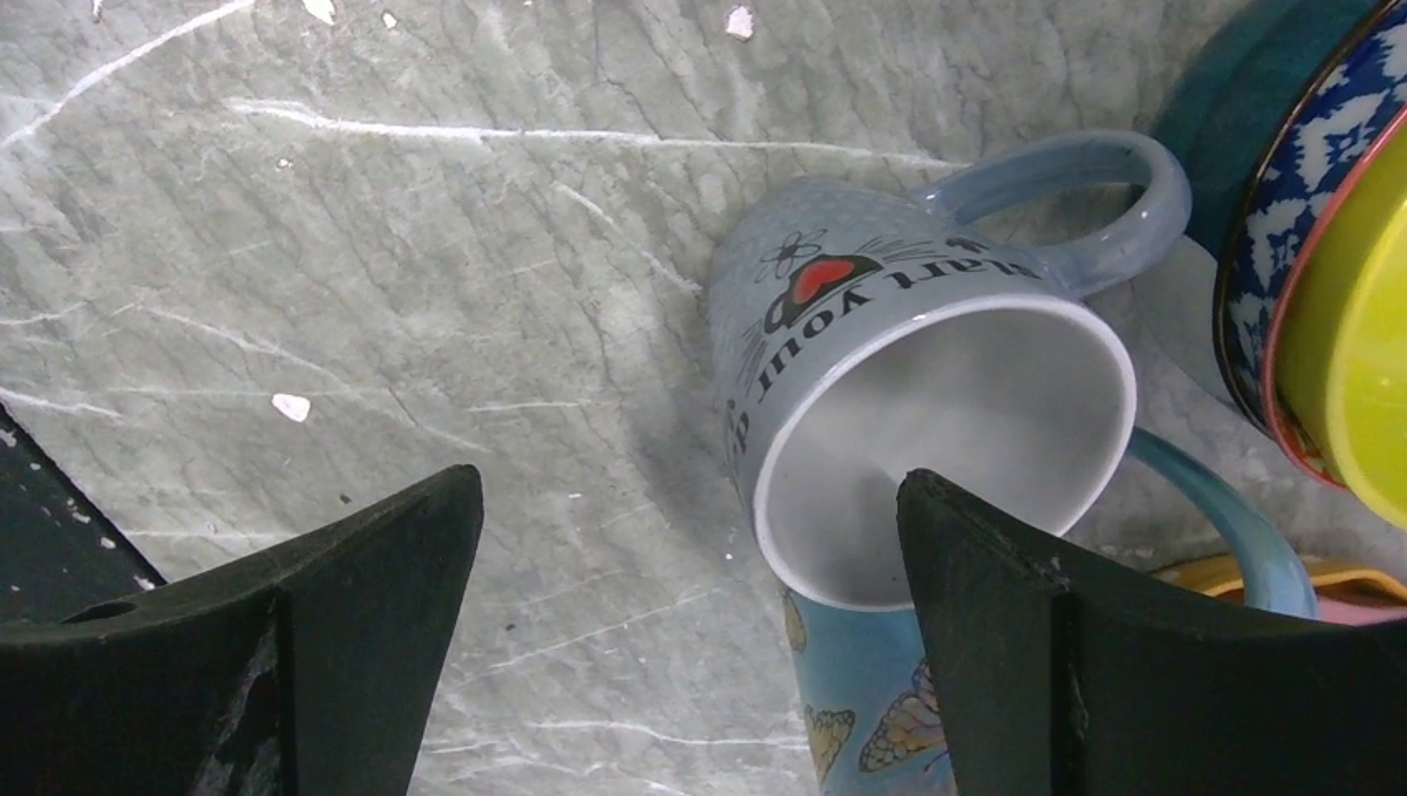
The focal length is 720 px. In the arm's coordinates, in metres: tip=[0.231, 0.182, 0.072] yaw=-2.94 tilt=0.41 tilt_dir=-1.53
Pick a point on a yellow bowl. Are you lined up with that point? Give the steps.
Yellow bowl: pixel (1341, 365)
Where the gripper would land: (682, 358)
Offset right in the picture ≈ 0.107 m
Offset up in the picture ≈ 0.035 m
Picture right, in the arm's axes = (cos(yaw), sin(yaw)) = (cos(-2.94), sin(-2.94)) = (-0.980, -0.200)
Picture up, in the arm's axes = (-sin(yaw), cos(yaw)) = (0.200, -0.980)
Move = offset right × picture right + offset up × picture up = 0.107 × (-0.980, -0.200) + 0.035 × (0.200, -0.980) = (-0.098, -0.056) m
Target = tip + move = (0.231, 0.182) + (-0.098, -0.056) = (0.133, 0.126) m
Distance to move = √((-0.098)² + (-0.056)²) = 0.113 m
Lined up (within 0.02 m)? 0.113 ≥ 0.02, so no
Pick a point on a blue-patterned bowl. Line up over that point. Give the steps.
Blue-patterned bowl: pixel (1356, 100)
Where the gripper would land: (682, 358)
Offset right in the picture ≈ 0.109 m
Offset up in the picture ≈ 0.074 m
Picture right, in the arm's axes = (cos(yaw), sin(yaw)) = (cos(-2.94), sin(-2.94)) = (-0.980, -0.200)
Picture up, in the arm's axes = (-sin(yaw), cos(yaw)) = (0.200, -0.980)
Move = offset right × picture right + offset up × picture up = 0.109 × (-0.980, -0.200) + 0.074 × (0.200, -0.980) = (-0.092, -0.094) m
Target = tip + move = (0.231, 0.182) + (-0.092, -0.094) = (0.139, 0.088) m
Distance to move = √((-0.092)² + (-0.094)²) = 0.132 m
Lined up already (within 0.02 m)? 0.132 ≥ 0.02, so no
